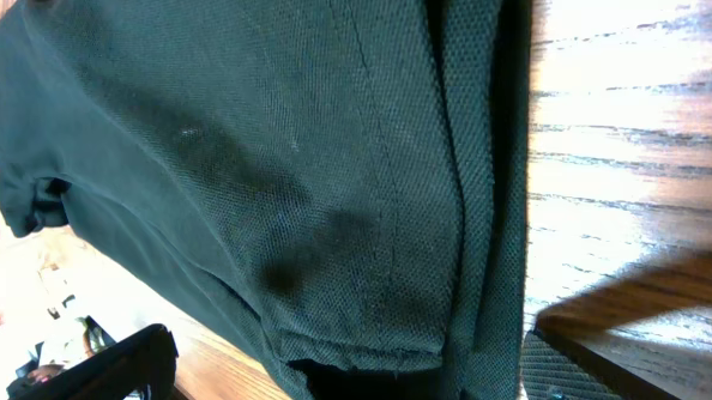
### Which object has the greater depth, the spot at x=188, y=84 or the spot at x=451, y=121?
I'd go with the spot at x=188, y=84.

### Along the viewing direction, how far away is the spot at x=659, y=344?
Estimated at 0.081 m.

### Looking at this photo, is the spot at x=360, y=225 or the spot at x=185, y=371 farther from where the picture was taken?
I'd go with the spot at x=185, y=371.

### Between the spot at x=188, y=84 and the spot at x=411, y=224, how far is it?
I'd say 0.086 m.

